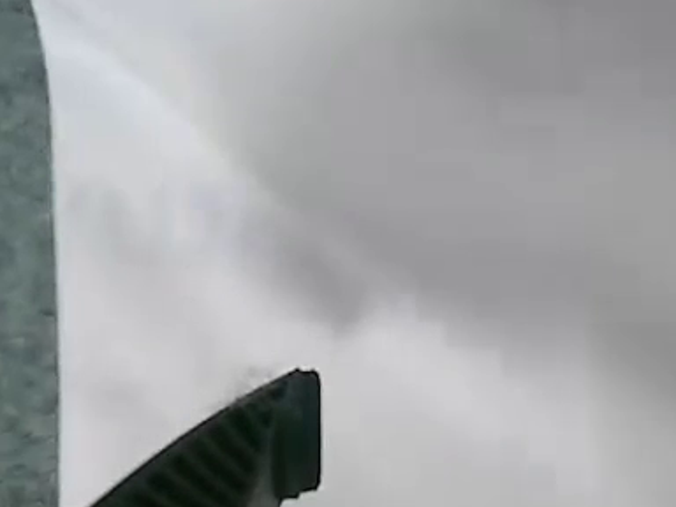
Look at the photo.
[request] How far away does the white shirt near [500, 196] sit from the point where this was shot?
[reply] Its depth is about 13.3cm.
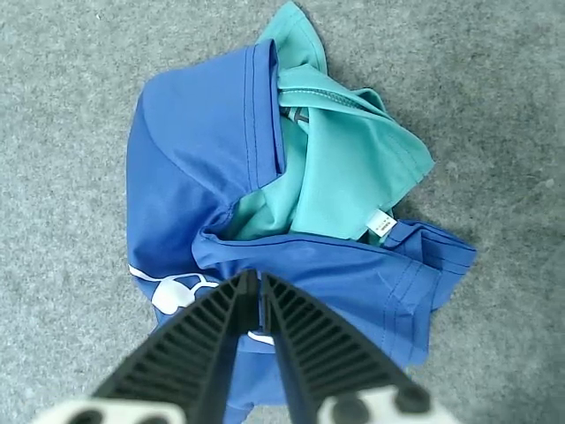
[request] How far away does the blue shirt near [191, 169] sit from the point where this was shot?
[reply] Its depth is about 24.6cm.
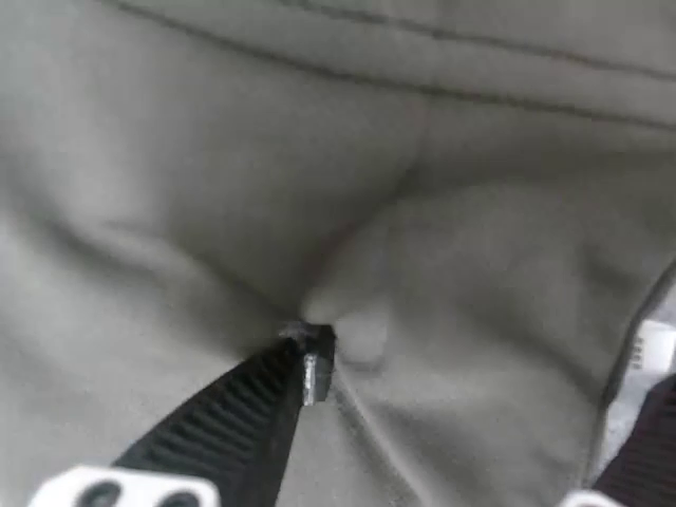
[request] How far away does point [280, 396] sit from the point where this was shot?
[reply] Its depth is about 10.4cm.
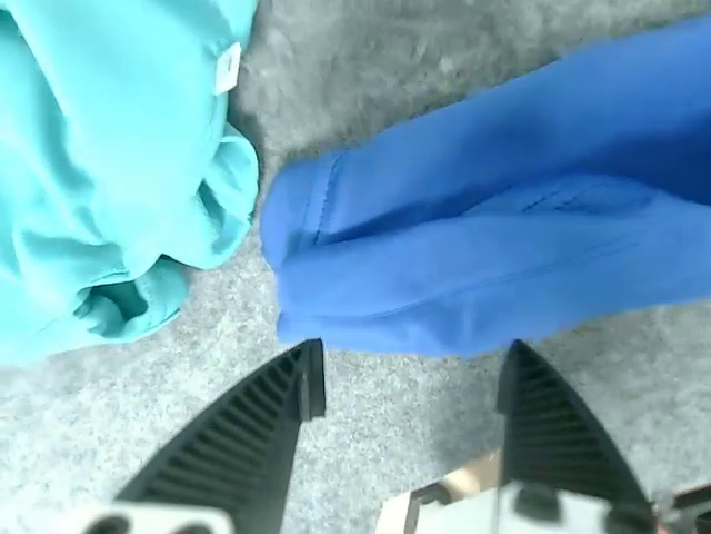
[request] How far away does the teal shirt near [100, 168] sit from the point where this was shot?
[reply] Its depth is about 16.8cm.
